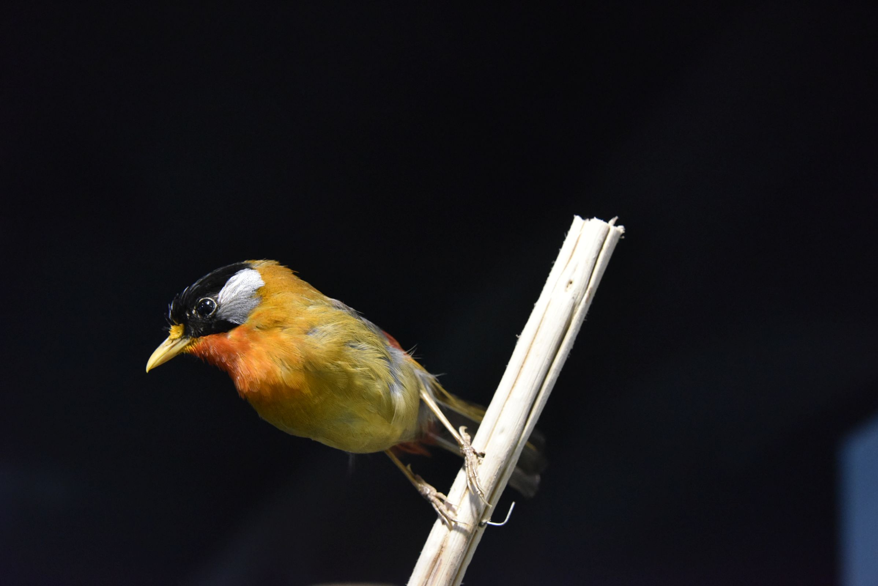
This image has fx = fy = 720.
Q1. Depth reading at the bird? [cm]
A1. 23.3 cm

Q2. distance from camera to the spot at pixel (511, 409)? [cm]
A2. 24.7 cm

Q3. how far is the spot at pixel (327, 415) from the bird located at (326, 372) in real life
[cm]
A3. 1.5 cm

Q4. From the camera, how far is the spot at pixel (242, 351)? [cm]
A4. 23.2 cm

